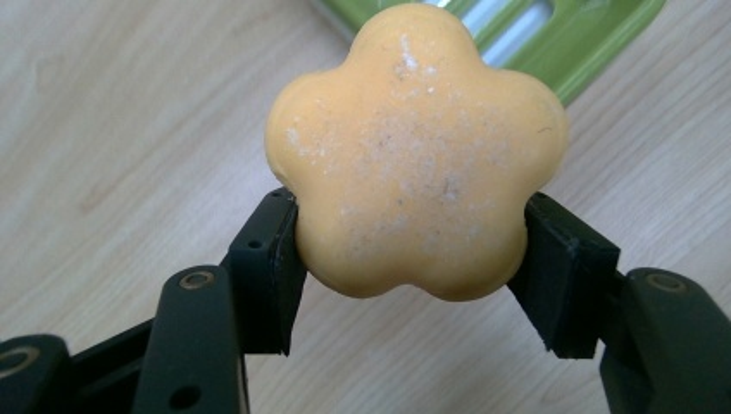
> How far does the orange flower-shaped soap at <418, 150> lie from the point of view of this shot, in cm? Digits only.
7.6
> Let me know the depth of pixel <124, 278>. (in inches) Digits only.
7.4
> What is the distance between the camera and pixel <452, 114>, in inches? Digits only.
3.0
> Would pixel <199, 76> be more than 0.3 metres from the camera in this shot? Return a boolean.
false
